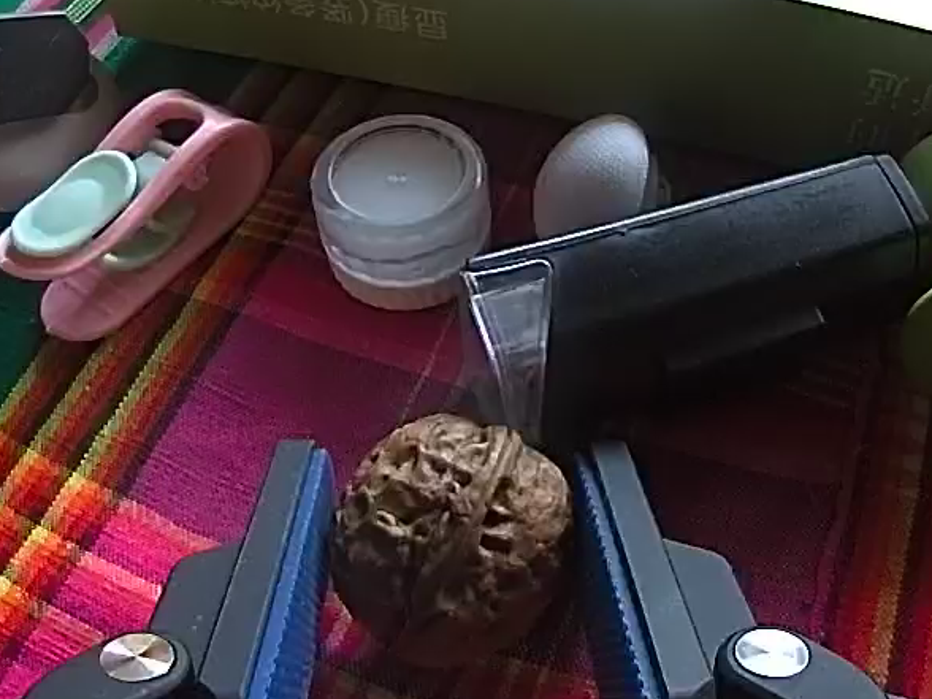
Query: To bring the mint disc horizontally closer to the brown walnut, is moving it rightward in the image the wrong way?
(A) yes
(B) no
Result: (B)
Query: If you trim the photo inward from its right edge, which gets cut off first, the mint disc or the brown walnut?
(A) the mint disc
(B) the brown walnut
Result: (B)
